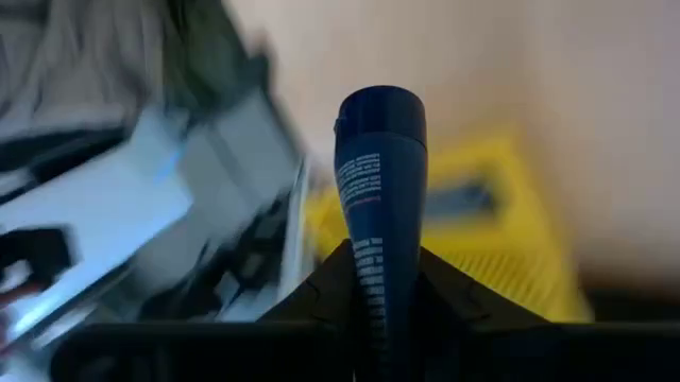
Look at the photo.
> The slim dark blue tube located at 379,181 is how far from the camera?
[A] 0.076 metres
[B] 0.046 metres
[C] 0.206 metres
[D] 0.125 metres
A
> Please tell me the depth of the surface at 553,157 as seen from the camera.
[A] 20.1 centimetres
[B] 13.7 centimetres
A
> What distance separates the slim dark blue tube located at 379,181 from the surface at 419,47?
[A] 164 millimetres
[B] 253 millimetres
A
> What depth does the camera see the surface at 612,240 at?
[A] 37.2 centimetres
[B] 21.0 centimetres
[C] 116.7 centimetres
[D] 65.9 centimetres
B
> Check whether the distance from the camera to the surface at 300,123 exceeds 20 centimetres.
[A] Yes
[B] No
A
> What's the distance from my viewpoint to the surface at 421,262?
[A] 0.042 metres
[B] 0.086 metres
B
